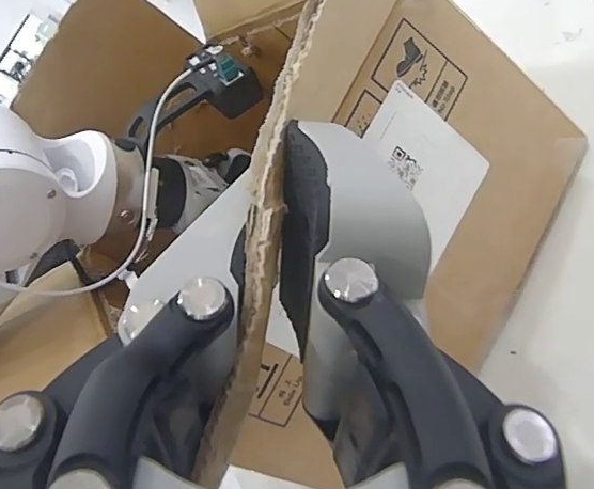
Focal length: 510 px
Going straight from the surface at (574, 310) to the surface at (43, 167) covers 30.5 centimetres.
The segment joining the surface at (112, 66) and the surface at (483, 51) has a length of 36.4 centimetres.
Measured from the camera, the surface at (241, 88) sits behind the surface at (43, 167) by 6.9 centimetres.
The distance from the surface at (156, 36) to the surface at (91, 119) is 9.9 centimetres.
The camera's distance to the surface at (483, 51) comes out to 22.1 centimetres.
